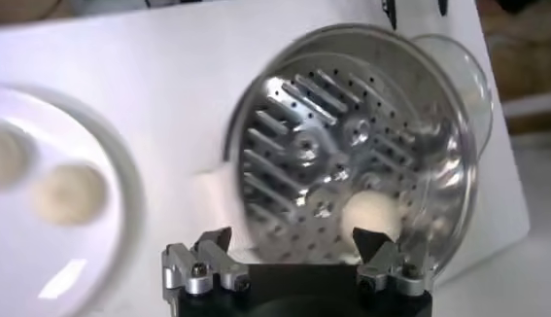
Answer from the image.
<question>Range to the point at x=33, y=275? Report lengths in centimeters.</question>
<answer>41.1 cm.</answer>
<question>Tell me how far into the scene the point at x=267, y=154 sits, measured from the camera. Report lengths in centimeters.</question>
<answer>37.0 cm.</answer>
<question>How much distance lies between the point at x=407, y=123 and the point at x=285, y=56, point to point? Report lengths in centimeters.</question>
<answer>21.7 cm.</answer>
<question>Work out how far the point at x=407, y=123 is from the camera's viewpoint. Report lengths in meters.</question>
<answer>0.435 m.</answer>
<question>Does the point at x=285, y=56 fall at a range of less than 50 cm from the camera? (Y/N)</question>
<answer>Y.</answer>
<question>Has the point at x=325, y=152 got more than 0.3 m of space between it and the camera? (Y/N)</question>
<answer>Y.</answer>
